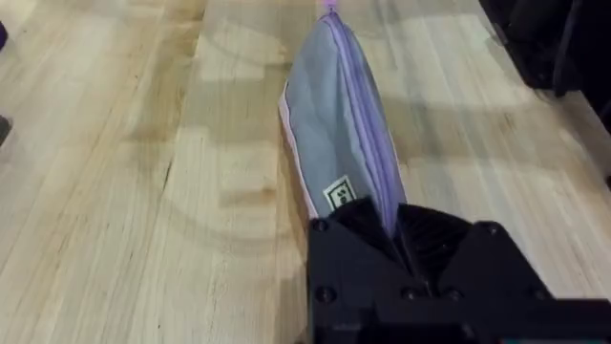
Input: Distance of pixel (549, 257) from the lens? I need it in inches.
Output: Approximately 11.2 in.
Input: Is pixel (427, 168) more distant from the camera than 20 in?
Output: no
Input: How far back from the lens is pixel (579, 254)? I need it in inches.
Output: About 11.4 in.
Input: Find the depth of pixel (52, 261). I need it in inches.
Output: That's 9.6 in.
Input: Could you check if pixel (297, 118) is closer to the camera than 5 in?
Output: no
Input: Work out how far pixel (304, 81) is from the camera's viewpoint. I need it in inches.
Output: It's roughly 9.9 in from the lens.
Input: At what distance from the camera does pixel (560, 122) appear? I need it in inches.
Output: Depth: 14.7 in.
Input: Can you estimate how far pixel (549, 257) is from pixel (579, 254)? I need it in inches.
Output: Around 1.2 in.
